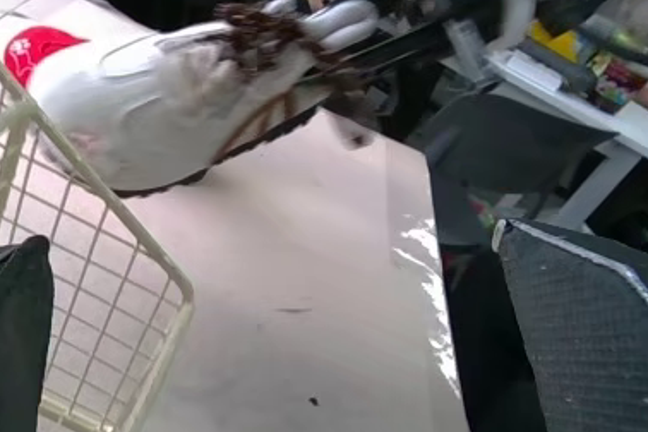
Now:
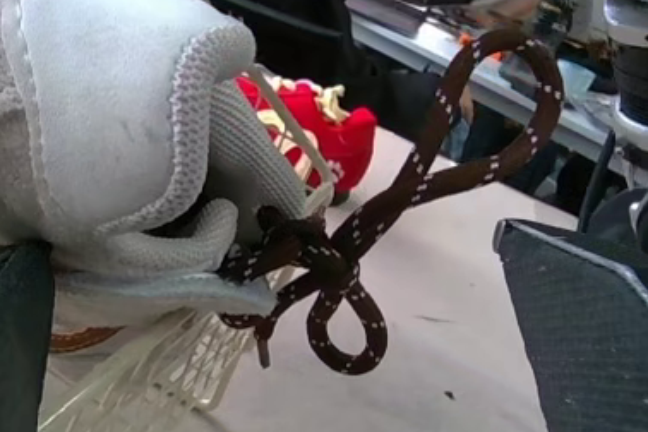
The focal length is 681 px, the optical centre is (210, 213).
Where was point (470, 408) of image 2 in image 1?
[336, 413]
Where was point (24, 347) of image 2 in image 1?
on the gripper
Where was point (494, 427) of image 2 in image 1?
[353, 430]
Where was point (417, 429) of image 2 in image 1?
out of view
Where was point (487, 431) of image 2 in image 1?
out of view
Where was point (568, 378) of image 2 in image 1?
on the gripper
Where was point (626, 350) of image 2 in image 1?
on the gripper
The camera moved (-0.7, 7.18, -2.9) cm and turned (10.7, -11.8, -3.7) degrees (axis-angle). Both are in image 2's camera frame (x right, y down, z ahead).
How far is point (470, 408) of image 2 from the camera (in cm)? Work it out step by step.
Same point in image 1: (336, 413)
Lens distortion: small
With the camera's turn undone = (336, 413) rotated by (-10.7, 11.8, 3.7) degrees = (487, 594)
Parallax in y = 594 - 408 = 186 px
Pixels from centre = 594 - 213 = 381 px
Depth = (focal length * move down - pixels from centre * move ahead) / parallax = (681 * 7.18 - 381 * (-2.9)) / 186 = (4889.58 - (-1104.9)) / 186 = 5994.48 / 186 = 32.2 cm
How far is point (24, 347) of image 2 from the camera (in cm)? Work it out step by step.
Same point in image 1: it moves with the camera, so can't triangulate
Estimated depth: about 8.2 cm
